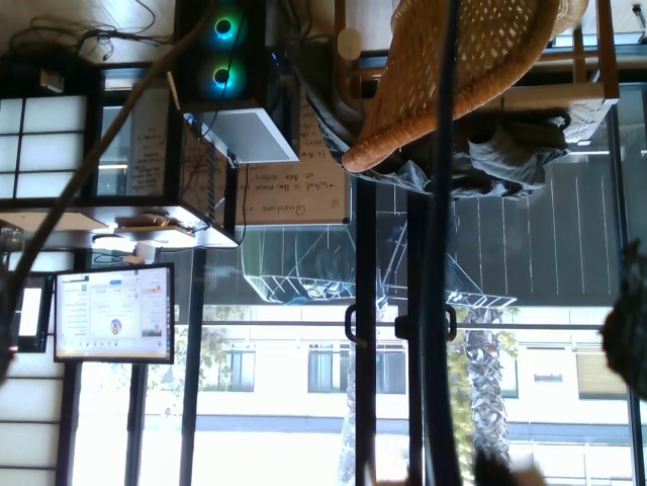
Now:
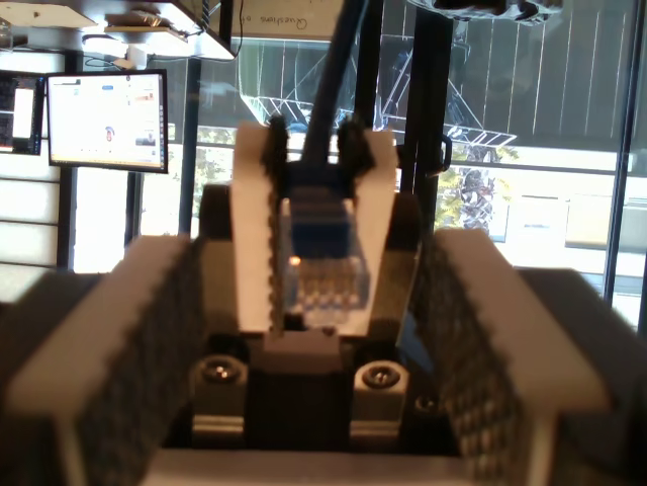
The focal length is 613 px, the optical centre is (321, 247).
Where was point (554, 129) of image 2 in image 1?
[552, 289]
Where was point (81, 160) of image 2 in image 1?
[86, 355]
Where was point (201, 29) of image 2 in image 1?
[208, 225]
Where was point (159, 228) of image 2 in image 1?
[163, 417]
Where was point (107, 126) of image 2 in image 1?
[114, 319]
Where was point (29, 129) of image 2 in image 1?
[36, 326]
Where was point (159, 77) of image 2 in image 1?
[166, 270]
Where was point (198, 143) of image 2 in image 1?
[204, 322]
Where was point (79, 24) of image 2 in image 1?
[90, 227]
